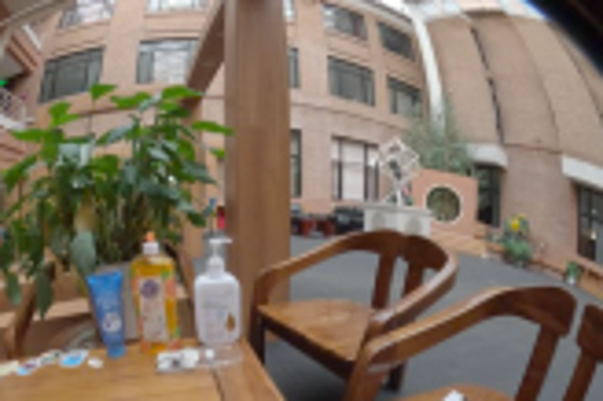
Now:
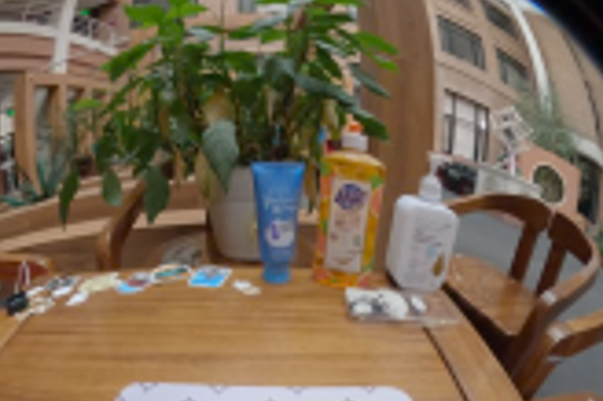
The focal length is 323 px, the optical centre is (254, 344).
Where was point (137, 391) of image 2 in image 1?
out of view
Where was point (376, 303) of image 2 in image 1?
[175, 359]
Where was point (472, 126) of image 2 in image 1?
[361, 167]
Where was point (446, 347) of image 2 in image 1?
[224, 380]
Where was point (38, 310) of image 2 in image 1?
out of view
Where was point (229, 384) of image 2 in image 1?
out of view
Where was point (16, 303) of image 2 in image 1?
out of view
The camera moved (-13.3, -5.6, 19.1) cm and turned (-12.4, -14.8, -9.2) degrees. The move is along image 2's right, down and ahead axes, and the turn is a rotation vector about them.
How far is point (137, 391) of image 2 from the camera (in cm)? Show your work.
Same point in image 1: out of view, so can't triangulate
Depth by eye ≈ 27.0 cm
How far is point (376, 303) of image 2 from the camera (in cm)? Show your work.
Same point in image 1: (175, 359)
Lens distortion: too large to triangulate
Depth by eye ≈ 37.1 cm
